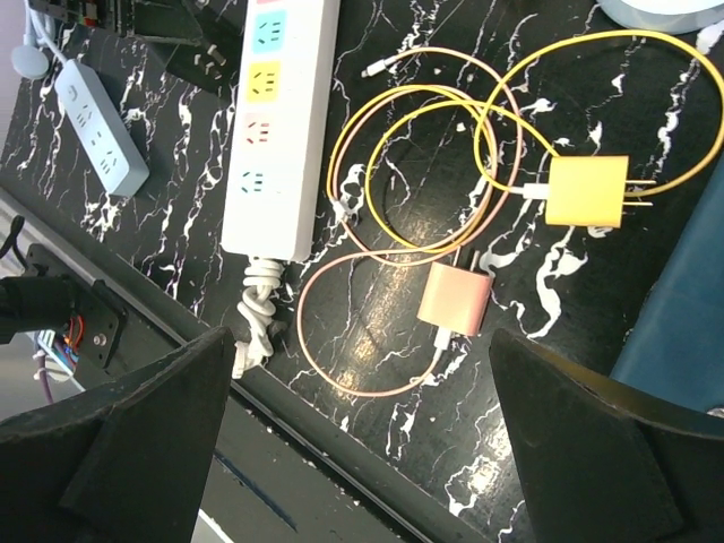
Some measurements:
the white power strip located at <290, 36> separation from fingertips = 30.5 centimetres
